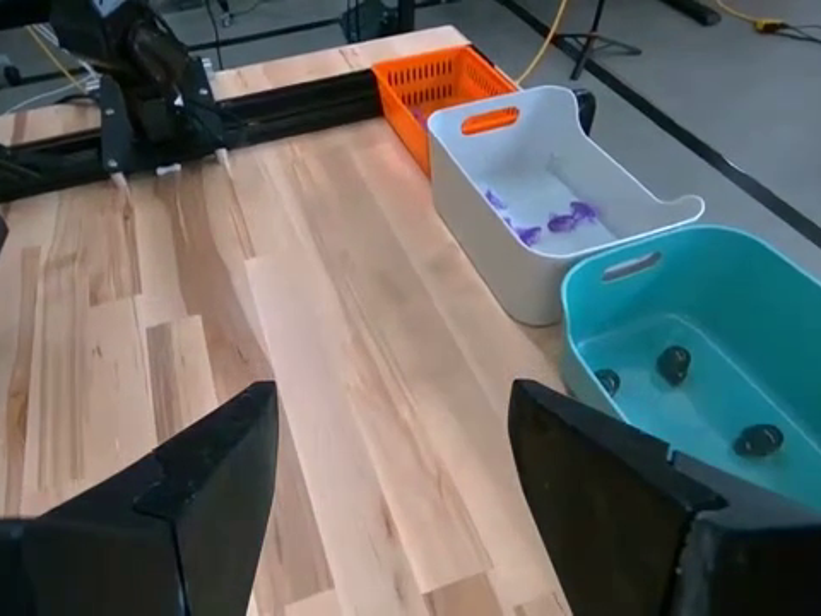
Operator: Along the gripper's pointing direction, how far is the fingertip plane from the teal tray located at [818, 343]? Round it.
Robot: 20 centimeters
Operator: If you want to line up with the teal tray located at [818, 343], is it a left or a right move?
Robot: right
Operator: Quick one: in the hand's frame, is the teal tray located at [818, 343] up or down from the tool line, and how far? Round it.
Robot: 8 centimeters down
